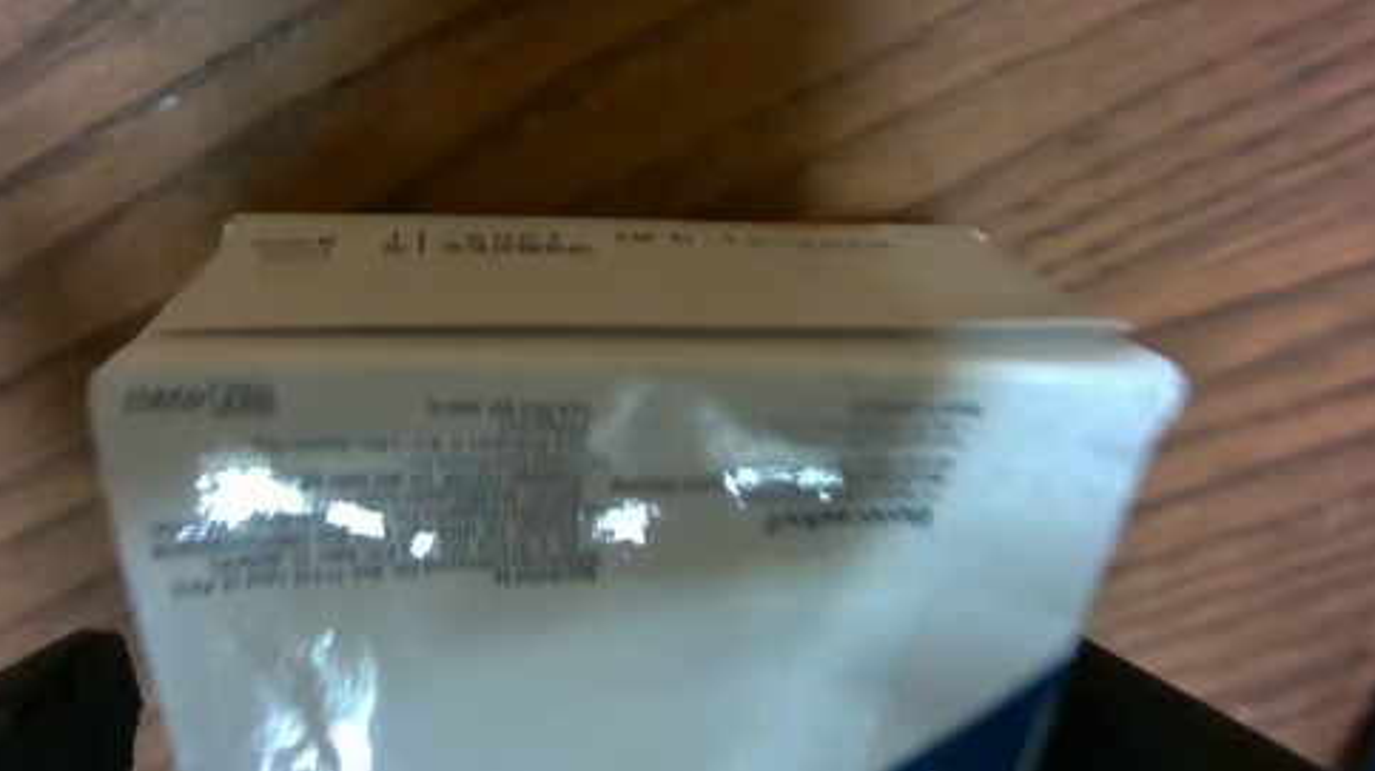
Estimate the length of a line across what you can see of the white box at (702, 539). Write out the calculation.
Actual size ≈ 8.0 cm
Edges: (118, 539), (1114, 539)
Size in pixels = 1114 − 118 = 996 px
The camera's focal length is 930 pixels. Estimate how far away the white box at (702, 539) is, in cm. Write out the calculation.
Distance from the camera = focal length × actual size ÷ size in pixels = 930 × 8.0 ÷ 996 = 7.5 cm
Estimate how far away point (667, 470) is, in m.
0.072
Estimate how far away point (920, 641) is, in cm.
8.1
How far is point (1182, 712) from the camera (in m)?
0.071
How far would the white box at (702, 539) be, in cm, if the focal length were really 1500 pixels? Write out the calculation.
Distance from the camera = focal length × actual size ÷ size in pixels = 1500 × 8.0 ÷ 996 = 12.0 cm
